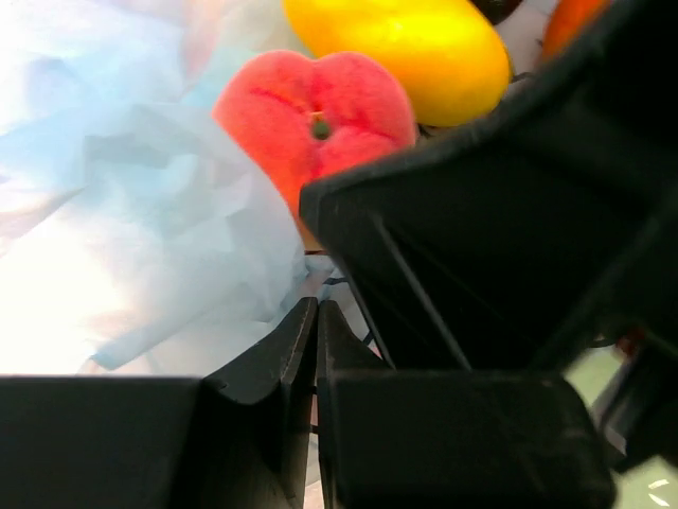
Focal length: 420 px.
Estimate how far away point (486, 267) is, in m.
0.07
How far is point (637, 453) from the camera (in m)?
0.07
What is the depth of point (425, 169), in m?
0.08
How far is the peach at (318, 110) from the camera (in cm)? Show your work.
Physical size ~ 6.5 cm
Edges: (249, 155), (384, 69)
Apparent size = sqrt((384 - 249)**2 + (155 - 69)**2) = 160 px
Distance from the camera = focal length * physical size / apparent size = 420 * 6.5 / 160 = 17.1 cm
